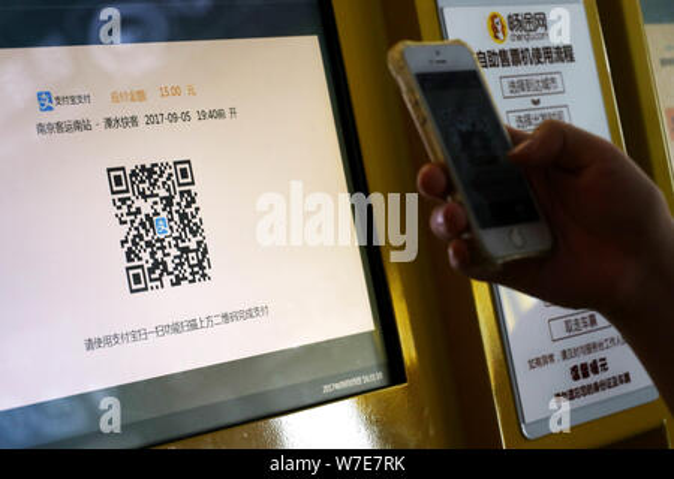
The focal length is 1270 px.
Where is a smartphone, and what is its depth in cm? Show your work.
Position in the image: (469, 148)
Endpoints: (418, 44), (526, 256)
Size in the image = sqrt((526 - 418)**2 + (256 - 44)**2) = 238 px
Actual size ~ 12.4 cm
Distance from the camera = focal length * actual size / size in the image = 1270 * 12.4 / 238 = 66.2 cm
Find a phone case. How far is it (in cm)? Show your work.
Position in the image: (430, 133)
Endpoints: (400, 44), (484, 268)
Size in the image = sqrt((484 - 400)**2 + (268 - 44)**2) = 239 px
Actual size ~ 12.6 cm
Distance from the camera = focal length * actual size / size in the image = 1270 * 12.6 / 239 = 67.0 cm
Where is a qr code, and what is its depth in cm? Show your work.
Position in the image: (159, 225)
Endpoints: (146, 165), (174, 285)
Size in the image = sqrt((174 - 146)**2 + (285 - 165)**2) = 123 px
Actual size ~ 7.1 cm
Distance from the camera = focal length * actual size / size in the image = 1270 * 7.1 / 123 = 73.3 cm
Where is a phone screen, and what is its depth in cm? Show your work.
Position in the image: (478, 148)
Endpoints: (441, 72), (514, 223)
Size in the image = sqrt((514 - 441)**2 + (223 - 72)**2) = 168 px
Actual size ~ 8.8 cm
Distance from the camera = focal length * actual size / size in the image = 1270 * 8.8 / 168 = 66.5 cm
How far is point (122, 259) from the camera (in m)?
0.715
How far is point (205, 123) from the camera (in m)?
0.753
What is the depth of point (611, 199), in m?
0.666
